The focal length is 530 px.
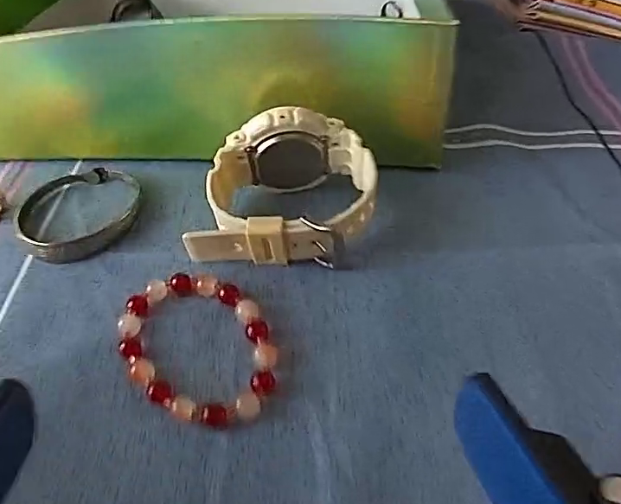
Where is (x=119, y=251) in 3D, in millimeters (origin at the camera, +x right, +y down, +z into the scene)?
(-78, 0, 209)

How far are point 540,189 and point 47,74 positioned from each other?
241 millimetres

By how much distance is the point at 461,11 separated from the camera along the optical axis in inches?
15.72

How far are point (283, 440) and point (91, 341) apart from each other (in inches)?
3.05

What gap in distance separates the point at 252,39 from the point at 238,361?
0.13 metres

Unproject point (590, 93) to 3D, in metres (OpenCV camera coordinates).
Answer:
(0.190, -0.102, 0.310)

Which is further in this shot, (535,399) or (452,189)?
(452,189)

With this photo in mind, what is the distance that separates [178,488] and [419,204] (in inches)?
6.00

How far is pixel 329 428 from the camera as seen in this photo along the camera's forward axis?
0.15m

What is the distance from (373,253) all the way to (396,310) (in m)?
0.03

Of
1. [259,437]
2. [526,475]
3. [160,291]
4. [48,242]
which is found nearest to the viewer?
[526,475]

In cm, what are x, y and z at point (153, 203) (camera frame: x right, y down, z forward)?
(-7.0, -2.2, 23.2)

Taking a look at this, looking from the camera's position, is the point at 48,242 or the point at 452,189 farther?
the point at 452,189

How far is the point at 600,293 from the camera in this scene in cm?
19.2

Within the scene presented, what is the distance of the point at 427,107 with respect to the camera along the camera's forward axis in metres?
0.22

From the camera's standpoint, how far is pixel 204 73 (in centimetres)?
21.8

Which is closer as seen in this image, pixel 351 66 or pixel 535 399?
pixel 535 399

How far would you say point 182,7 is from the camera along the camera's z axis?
366 millimetres

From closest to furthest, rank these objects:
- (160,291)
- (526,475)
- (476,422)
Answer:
(526,475)
(476,422)
(160,291)

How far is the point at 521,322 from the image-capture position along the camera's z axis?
0.599 feet

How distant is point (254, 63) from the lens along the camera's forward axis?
8.41 inches

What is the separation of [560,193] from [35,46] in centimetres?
25.6

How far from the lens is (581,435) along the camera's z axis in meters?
0.15
